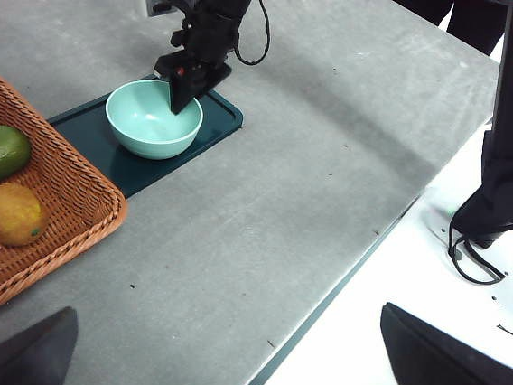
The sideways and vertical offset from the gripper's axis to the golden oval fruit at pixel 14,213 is 21.0 cm to the left and 6.6 cm down.
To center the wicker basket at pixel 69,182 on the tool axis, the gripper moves 17.8 cm to the left and 5.2 cm down.
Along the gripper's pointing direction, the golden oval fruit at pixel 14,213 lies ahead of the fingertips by 27.0 cm.
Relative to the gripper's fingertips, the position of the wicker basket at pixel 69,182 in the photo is higher.
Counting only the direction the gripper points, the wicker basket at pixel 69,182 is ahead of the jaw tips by 33.4 cm.
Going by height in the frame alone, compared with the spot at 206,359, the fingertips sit higher.
